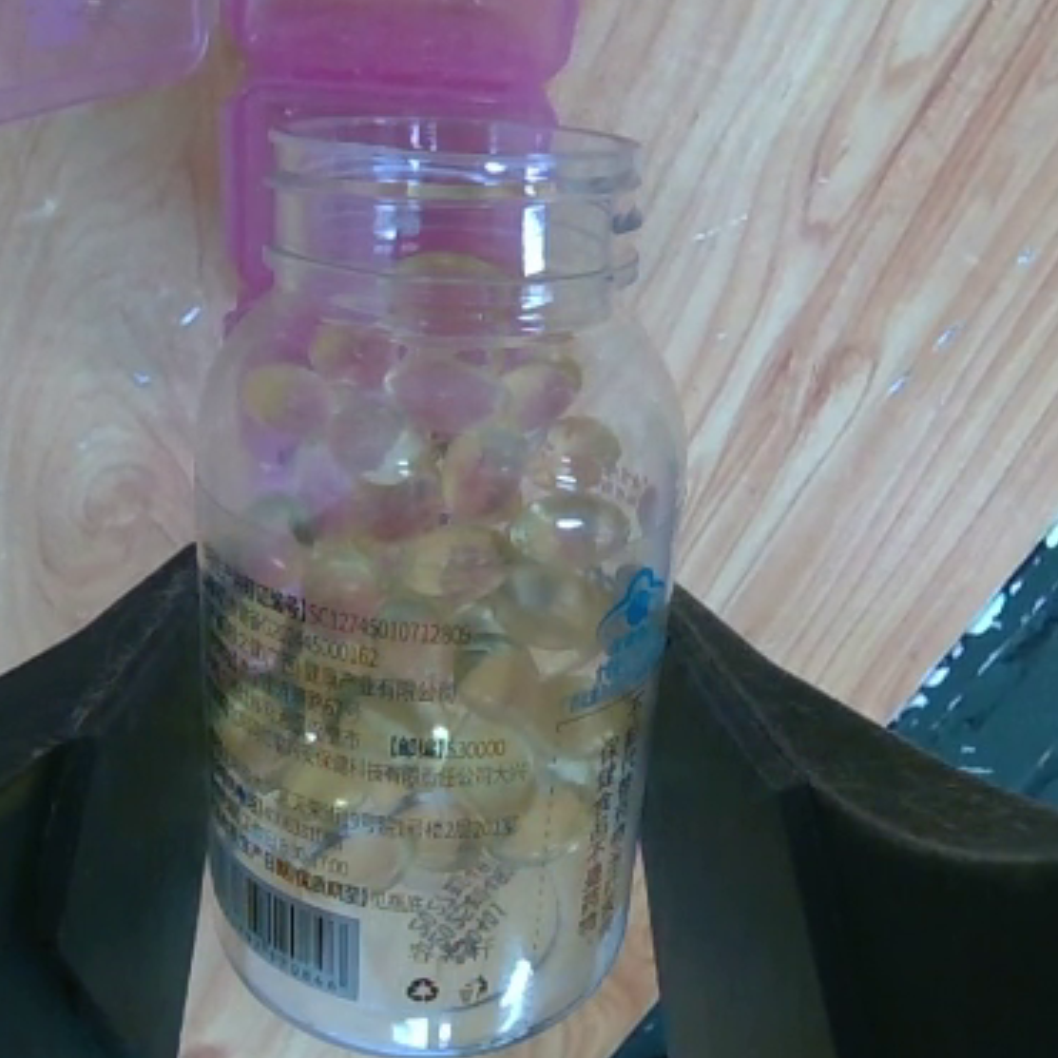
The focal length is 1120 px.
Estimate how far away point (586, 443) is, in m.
0.106
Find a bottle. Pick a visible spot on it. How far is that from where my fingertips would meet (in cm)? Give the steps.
Where the fingertips would meet: at (431, 577), depth ≈ 14.9 cm
Bottle: at (440, 440), depth ≈ 10.3 cm
Ahead = object depth - fingertip depth = 10.3 - 14.9 = -4.6 cm
Right of the fingertips ≈ 0.1 cm
Down from the fingertips ≈ -1.8 cm
Total distance = √(ahead² + right² + down²) = √((-4.6)² + 0.1² + (-1.8)²) = 4.9 cm
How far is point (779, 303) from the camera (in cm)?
17.4
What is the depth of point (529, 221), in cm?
10.2
